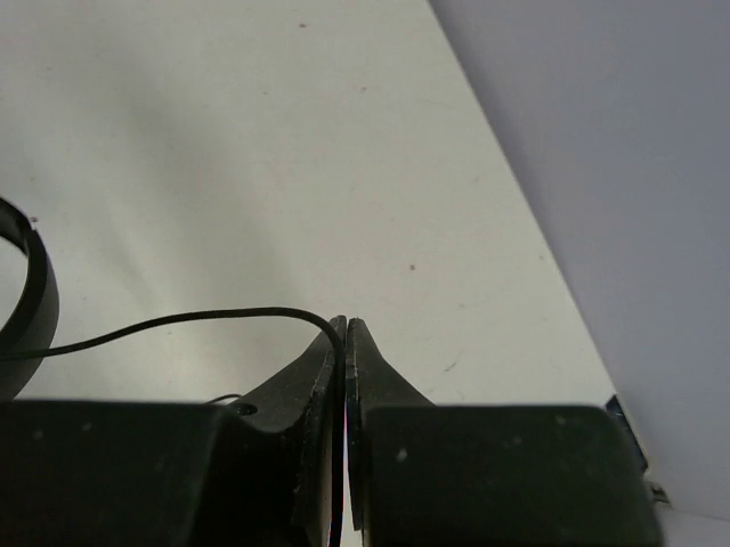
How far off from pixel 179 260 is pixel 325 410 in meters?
0.32

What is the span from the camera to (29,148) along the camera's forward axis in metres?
0.33

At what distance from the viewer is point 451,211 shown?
0.51m

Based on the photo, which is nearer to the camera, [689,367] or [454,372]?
[454,372]

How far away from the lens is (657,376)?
1.806ft

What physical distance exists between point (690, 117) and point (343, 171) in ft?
1.11

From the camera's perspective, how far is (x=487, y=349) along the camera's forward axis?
48.9 cm

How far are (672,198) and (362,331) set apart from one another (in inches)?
18.69

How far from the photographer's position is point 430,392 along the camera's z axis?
17.45 inches

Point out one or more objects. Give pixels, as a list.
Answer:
- cord [183,318]

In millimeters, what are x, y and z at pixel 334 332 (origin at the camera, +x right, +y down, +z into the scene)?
(-9, 15, 129)

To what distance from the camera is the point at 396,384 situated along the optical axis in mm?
90

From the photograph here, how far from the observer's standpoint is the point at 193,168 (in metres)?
0.38

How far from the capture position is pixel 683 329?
1.655 ft

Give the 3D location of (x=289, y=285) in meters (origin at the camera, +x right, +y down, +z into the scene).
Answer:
(-0.068, 0.005, 0.400)

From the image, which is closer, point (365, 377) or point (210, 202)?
point (365, 377)

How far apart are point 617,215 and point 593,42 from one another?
0.623 ft
